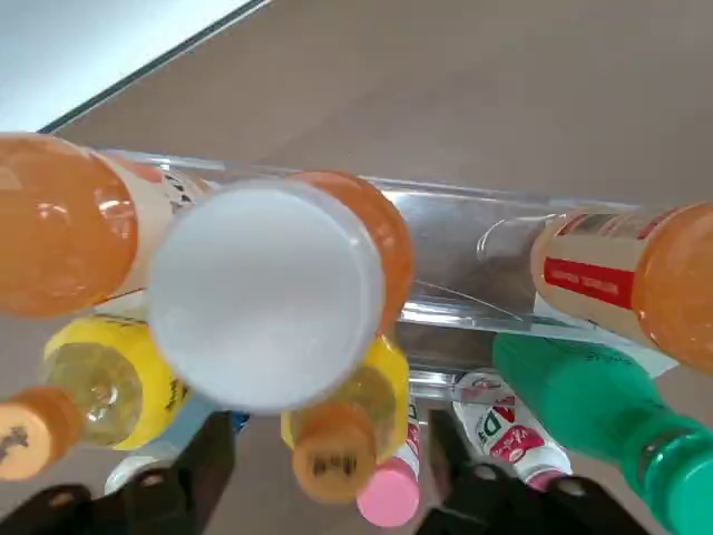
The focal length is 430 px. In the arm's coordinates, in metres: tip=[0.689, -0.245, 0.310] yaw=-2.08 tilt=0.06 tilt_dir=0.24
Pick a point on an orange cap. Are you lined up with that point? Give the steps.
Orange cap: pixel (40, 420)
Where the gripper would land: (334, 420)
Offset right in the picture ≈ -0.103 m
Offset up in the picture ≈ 0.002 m
Picture right, in the arm's axes = (cos(yaw), sin(yaw)) = (cos(-2.08), sin(-2.08)) = (-0.487, -0.873)
Picture up, in the arm's axes = (-sin(yaw), cos(yaw)) = (0.873, -0.487)
Move = offset right × picture right + offset up × picture up = -0.103 × (-0.487, -0.873) + 0.002 × (0.873, -0.487) = (0.052, 0.089) m
Goal = tip + move = (0.689, -0.245) + (0.052, 0.089) = (0.741, -0.156) m
Distance to move = √(0.052² + 0.089²) = 0.103 m
Lined up (within 0.02 m)? 0.103 ≥ 0.02, so no
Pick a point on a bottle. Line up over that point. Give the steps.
Bottle: pixel (597, 401)
Where the gripper would land: (334, 420)
Offset right in the picture ≈ 0.131 m
Offset up in the picture ≈ -0.021 m, ignoring height (the point only appears above the landing spot because of the viewpoint)
Picture right, in the arm's axes = (cos(yaw), sin(yaw)) = (cos(-2.08), sin(-2.08)) = (-0.487, -0.873)
Picture up, in the arm's axes = (-sin(yaw), cos(yaw)) = (0.873, -0.487)
Move = offset right × picture right + offset up × picture up = 0.131 × (-0.487, -0.873) + (-0.021) × (0.873, -0.487) = (-0.082, -0.104) m
Goal = tip + move = (0.689, -0.245) + (-0.082, -0.104) = (0.607, -0.349) m
Distance to move = √((-0.082)² + (-0.104)²) = 0.132 m
Lined up before the move (within 0.02 m)? 0.132 ≥ 0.02, so no
